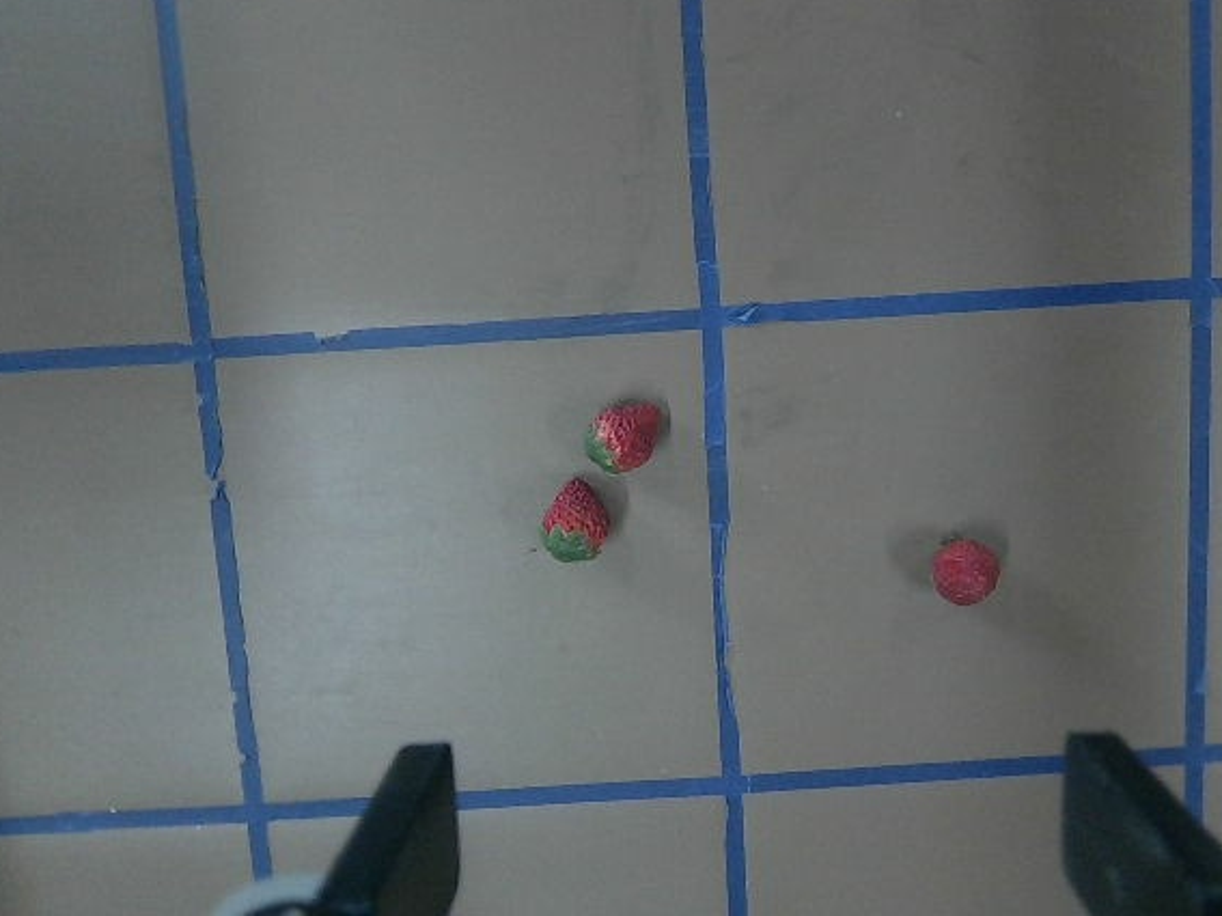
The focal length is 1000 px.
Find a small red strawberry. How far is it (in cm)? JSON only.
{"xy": [576, 522], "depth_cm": 46.3}
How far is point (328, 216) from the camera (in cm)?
47.1
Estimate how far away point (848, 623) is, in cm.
50.0
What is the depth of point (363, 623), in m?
0.496
